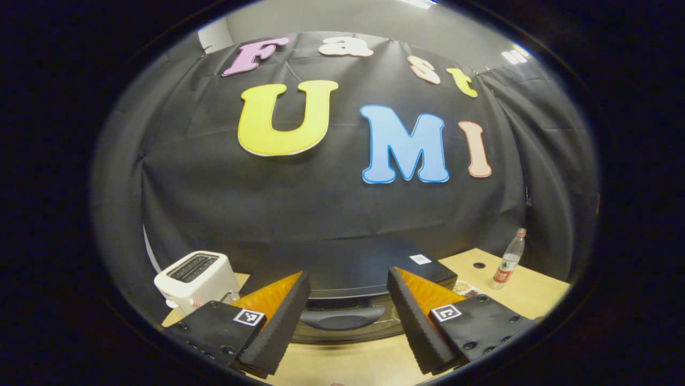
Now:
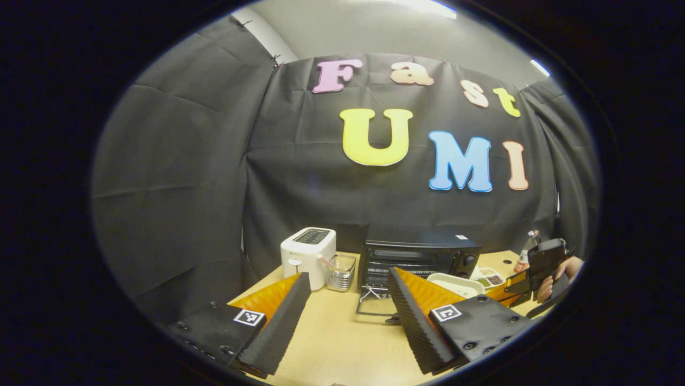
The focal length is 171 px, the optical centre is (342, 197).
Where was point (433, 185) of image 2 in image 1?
[369, 178]
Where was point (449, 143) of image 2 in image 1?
[390, 121]
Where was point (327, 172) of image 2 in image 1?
[218, 171]
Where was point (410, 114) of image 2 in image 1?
[334, 86]
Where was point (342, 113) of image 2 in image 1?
[245, 93]
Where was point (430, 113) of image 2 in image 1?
[364, 86]
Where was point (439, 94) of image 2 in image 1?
[378, 66]
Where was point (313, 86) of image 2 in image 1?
[224, 69]
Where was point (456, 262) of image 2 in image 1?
hidden
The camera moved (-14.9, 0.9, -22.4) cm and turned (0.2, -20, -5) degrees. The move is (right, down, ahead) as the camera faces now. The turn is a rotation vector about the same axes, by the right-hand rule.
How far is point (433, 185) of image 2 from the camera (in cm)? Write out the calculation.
In image 1: (369, 178)
Lens distortion: too large to triangulate
Depth by eye ≈ 70.1 cm
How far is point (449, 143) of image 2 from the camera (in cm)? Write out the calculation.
In image 1: (390, 121)
Lens distortion: too large to triangulate
Depth by eye ≈ 67.5 cm
